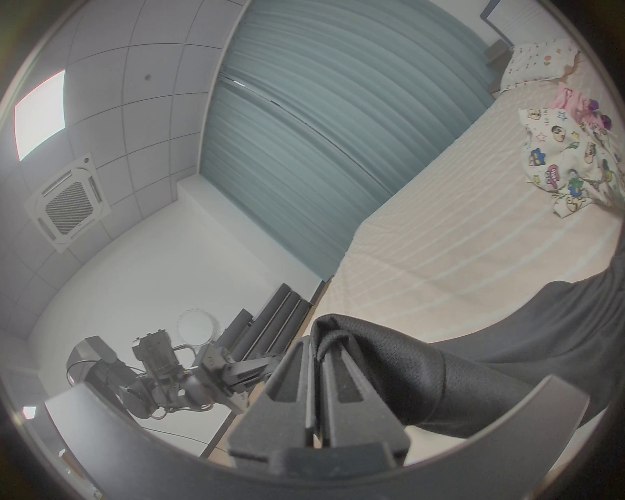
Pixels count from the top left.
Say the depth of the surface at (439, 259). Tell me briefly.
Looks like 387 mm.

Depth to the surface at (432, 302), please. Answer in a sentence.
The surface at (432, 302) sits about 321 mm away.

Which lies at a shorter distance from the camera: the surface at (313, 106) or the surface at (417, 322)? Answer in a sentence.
The surface at (417, 322) is in front.

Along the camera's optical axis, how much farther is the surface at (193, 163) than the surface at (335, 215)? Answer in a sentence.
It's 319 mm farther away.

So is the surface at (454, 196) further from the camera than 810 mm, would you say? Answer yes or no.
no

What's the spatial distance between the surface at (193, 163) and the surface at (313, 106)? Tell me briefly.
Roughly 2202 mm in a straight line.

